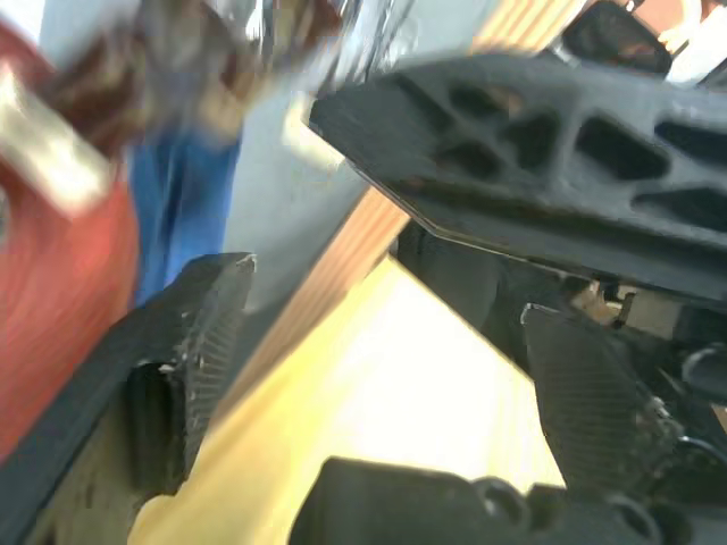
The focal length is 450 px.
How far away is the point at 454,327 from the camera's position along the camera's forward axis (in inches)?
17.04

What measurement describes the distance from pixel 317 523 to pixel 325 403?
25.5 cm

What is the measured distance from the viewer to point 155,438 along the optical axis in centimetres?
6.3

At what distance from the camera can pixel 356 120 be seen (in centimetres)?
7.8

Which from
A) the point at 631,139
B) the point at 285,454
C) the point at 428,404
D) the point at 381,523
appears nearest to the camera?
the point at 381,523

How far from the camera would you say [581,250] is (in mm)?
73

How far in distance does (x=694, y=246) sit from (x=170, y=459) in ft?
0.28

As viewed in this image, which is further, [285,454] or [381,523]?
[285,454]

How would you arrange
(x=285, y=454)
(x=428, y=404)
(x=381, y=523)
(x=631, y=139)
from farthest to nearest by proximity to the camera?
1. (x=428, y=404)
2. (x=285, y=454)
3. (x=631, y=139)
4. (x=381, y=523)

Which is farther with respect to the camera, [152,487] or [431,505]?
[152,487]

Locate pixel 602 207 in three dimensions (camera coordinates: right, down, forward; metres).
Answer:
(0.038, -0.010, 0.069)

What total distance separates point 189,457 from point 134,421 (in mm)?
11

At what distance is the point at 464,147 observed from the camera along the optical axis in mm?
70

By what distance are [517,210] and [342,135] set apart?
0.105 ft

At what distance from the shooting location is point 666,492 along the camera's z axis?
0.06m

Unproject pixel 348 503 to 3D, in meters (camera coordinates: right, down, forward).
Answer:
(-0.001, 0.023, 0.044)

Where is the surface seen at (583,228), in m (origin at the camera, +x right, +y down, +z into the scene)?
(0.036, -0.007, 0.071)

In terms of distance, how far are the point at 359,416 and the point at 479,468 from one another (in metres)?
0.10

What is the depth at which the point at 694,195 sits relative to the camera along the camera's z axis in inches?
2.57

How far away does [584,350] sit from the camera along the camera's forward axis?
76 millimetres

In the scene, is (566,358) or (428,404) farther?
(428,404)

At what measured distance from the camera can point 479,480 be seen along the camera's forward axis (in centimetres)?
4.8
